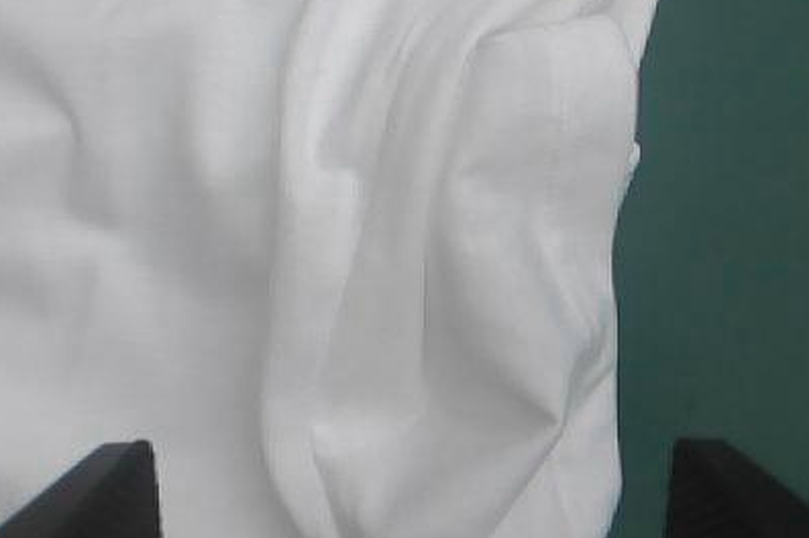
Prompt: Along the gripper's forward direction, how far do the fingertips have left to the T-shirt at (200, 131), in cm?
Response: about 16.5 cm

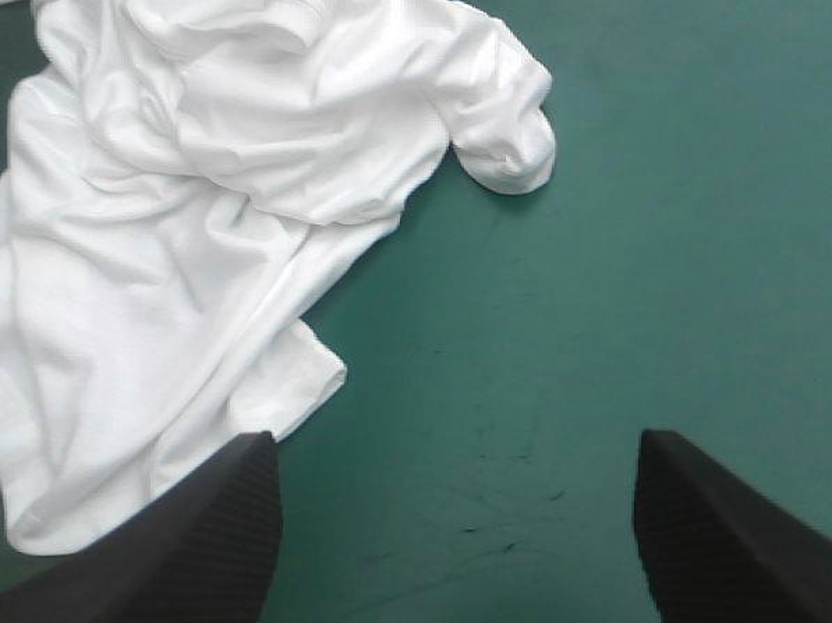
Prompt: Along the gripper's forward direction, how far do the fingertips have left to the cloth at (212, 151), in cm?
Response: about 27.4 cm

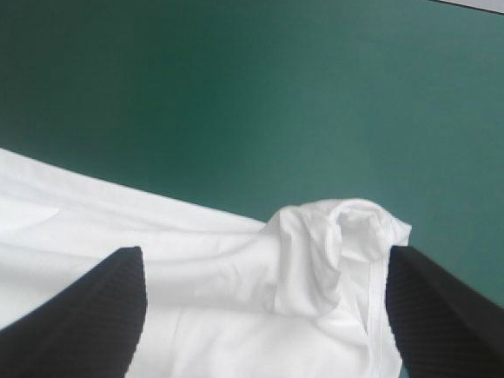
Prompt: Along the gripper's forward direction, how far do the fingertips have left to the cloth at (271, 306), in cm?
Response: about 13.8 cm

